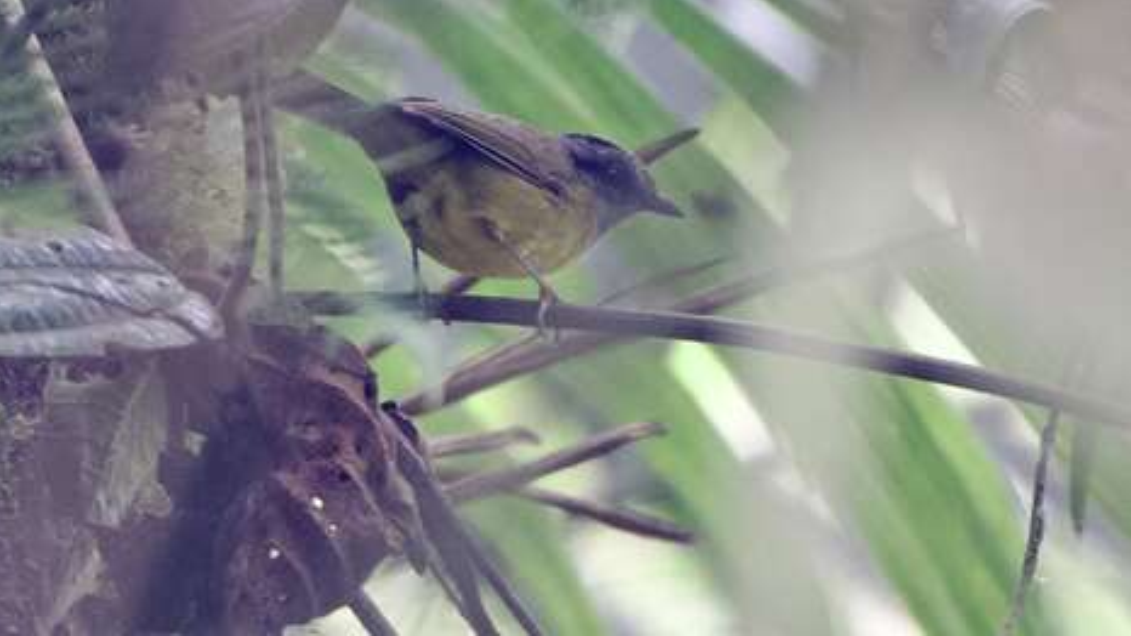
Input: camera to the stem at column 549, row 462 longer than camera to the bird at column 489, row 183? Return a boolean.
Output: False
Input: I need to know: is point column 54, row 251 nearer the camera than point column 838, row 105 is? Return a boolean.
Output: True
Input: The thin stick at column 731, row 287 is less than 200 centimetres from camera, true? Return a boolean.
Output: True
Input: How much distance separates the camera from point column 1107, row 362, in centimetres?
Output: About 103.5 centimetres
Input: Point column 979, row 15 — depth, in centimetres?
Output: About 88.8 centimetres
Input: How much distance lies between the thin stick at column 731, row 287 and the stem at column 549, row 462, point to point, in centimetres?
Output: About 8.3 centimetres
